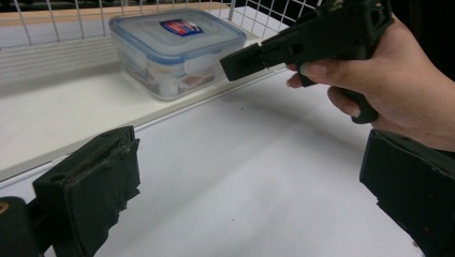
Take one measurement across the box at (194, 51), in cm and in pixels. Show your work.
Actual span ~ 12.9 cm
Edge pixels: (121, 61), (243, 45)
Span in pixels = sqrt((243 - 121)**2 + (61 - 45)**2) = 123 px
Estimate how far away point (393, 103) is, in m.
0.182
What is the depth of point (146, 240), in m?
0.148
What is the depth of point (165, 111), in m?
0.228
